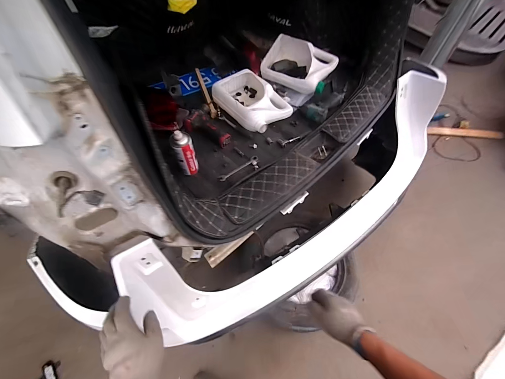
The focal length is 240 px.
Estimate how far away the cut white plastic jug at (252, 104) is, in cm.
98.8
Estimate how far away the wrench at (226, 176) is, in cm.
86.0
